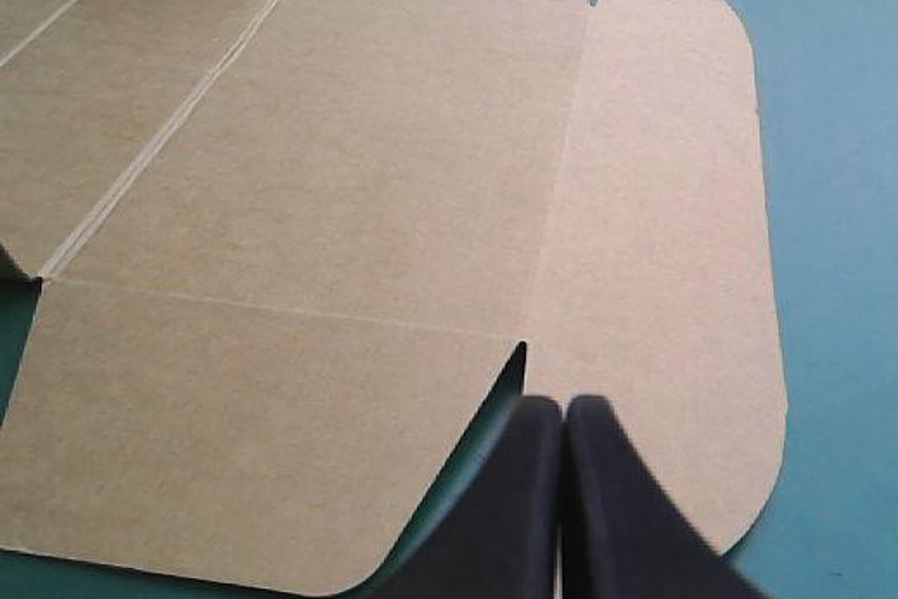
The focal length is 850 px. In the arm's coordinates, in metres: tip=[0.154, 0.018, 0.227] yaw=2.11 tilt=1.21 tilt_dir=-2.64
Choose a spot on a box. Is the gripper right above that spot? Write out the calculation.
Box: at (400, 168)
Spot straight below the gripper: below the picture
Gap right in the picture: about -0.060 m
Gap up in the picture: about 0.249 m
Picture right, in the arm's axes = (cos(yaw), sin(yaw)) = (cos(2.11), sin(2.11)) = (-0.513, 0.858)
Picture up, in the arm's axes = (-sin(yaw), cos(yaw)) = (-0.858, -0.513)
Move = gap right * picture right + gap up * picture up = -0.060 * (-0.513, 0.858) + 0.249 * (-0.858, -0.513) = (-0.183, -0.179) m
Target = tip + move = (0.154, 0.018) + (-0.183, -0.179) = (-0.029, -0.161) m
Distance to move = sqrt((-0.183)^2 + (-0.179)^2) = 0.256 m
Lined up (within 0.02 m)? 0.256 >= 0.02, so no
